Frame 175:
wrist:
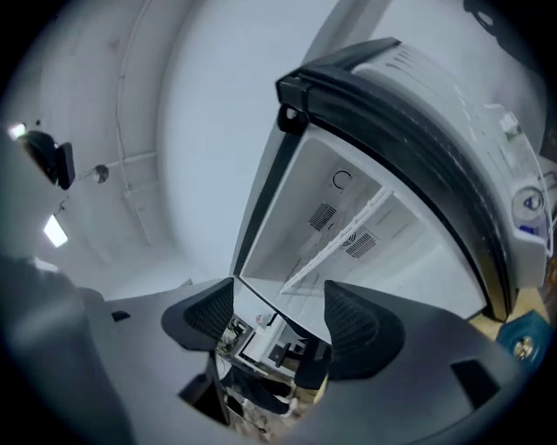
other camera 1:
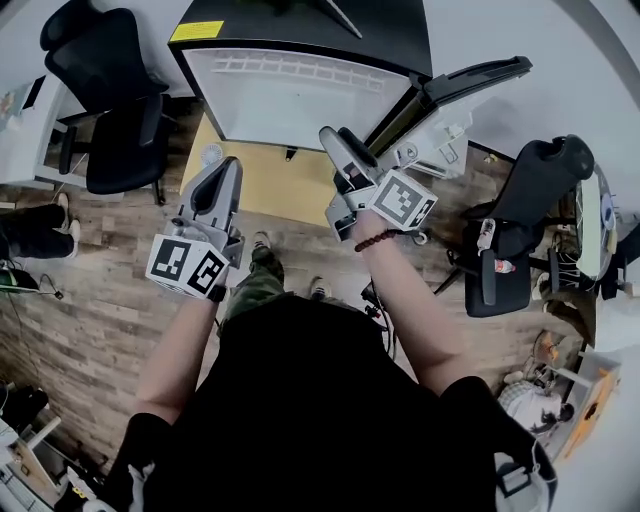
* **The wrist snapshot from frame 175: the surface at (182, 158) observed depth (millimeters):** 893
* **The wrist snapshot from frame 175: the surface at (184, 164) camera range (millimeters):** 911
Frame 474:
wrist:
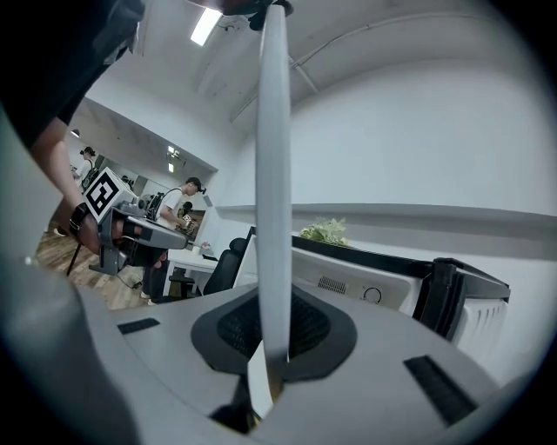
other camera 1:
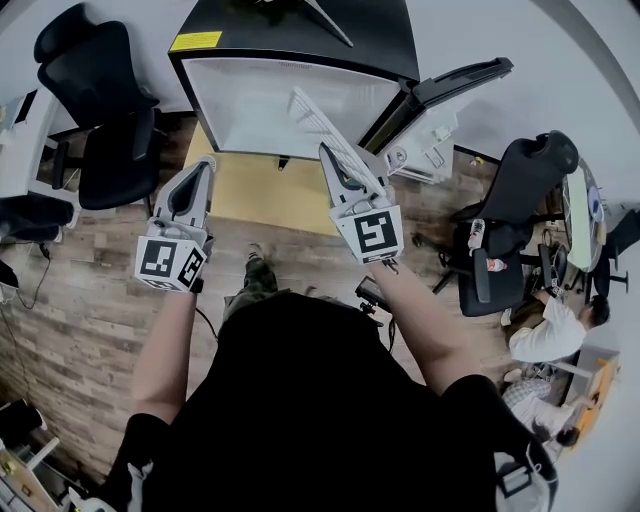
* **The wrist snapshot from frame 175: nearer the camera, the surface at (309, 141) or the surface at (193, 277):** surface at (309, 141)
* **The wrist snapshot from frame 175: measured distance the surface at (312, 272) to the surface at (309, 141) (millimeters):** 434
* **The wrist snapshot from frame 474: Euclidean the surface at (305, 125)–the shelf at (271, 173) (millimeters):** 1387
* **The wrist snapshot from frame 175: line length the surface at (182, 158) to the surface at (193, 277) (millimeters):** 1906
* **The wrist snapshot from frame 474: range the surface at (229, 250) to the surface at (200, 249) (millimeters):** 624
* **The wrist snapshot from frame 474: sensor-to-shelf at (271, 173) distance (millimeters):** 51
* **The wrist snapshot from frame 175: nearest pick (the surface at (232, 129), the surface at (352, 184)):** surface at (352, 184)
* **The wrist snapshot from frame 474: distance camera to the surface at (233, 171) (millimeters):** 2116
